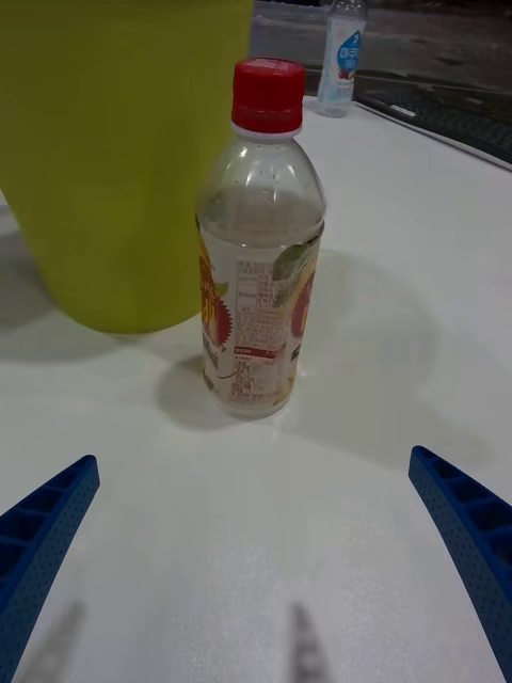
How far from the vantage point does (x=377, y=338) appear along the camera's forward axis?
36.0 cm

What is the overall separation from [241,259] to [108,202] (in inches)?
4.43

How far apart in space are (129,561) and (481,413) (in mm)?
259

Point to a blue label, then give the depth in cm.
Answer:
[344,59], 70.4 cm

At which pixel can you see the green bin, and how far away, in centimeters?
[118, 161], 24.5 centimeters

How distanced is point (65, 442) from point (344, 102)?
0.75 metres

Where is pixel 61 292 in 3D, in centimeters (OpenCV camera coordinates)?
(-15.5, -4.2, 34.0)

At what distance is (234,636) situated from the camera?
0.20 m

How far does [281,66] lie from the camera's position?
173 millimetres

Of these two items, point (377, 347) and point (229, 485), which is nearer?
point (229, 485)

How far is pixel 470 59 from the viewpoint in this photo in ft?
13.47

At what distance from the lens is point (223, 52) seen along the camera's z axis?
0.796 ft

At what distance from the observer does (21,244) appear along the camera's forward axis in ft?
1.45

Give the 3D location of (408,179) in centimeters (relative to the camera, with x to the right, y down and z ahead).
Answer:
(22.0, -23.2, 58.5)

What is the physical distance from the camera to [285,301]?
8.95 inches

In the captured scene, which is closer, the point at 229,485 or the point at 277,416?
the point at 229,485

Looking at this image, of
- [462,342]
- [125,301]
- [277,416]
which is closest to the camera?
[277,416]

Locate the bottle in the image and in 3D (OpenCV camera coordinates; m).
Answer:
(259, 247), at (0.004, -0.047, 0.202)

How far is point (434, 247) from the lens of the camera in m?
0.46
